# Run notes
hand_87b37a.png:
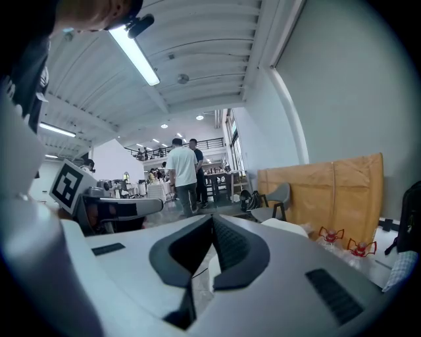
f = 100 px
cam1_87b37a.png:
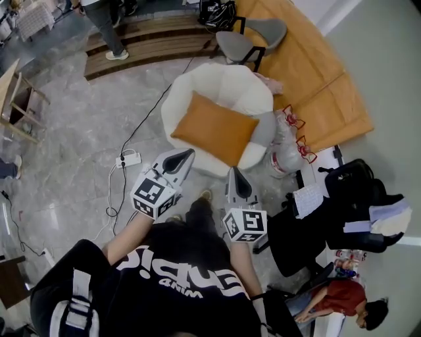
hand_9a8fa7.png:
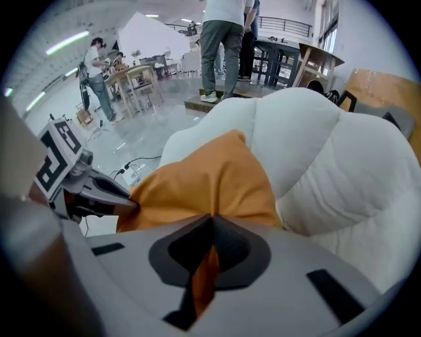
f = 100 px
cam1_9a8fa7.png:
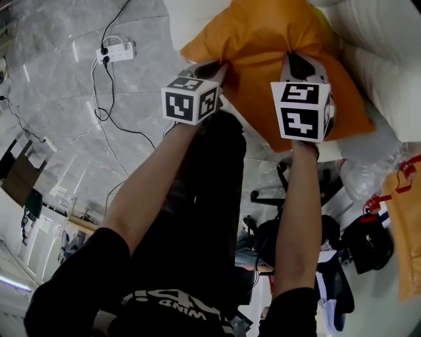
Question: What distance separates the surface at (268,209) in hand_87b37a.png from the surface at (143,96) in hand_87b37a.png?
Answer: 3.16m

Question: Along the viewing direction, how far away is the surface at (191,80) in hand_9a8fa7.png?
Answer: 1.61m from the camera.

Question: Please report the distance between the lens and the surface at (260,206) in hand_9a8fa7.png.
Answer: Roughly 0.10m.

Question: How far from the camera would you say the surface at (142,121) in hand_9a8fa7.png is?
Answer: Roughly 1.15m.

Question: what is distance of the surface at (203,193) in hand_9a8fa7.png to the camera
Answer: Maybe 0.12m.

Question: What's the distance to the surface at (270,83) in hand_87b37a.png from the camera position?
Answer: I'd estimate 1.11m.

